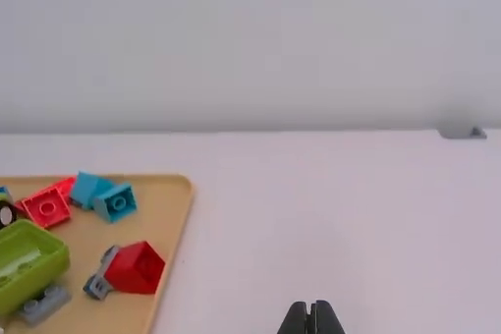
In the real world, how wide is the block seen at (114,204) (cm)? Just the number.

3.9

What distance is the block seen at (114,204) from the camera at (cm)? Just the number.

38.3

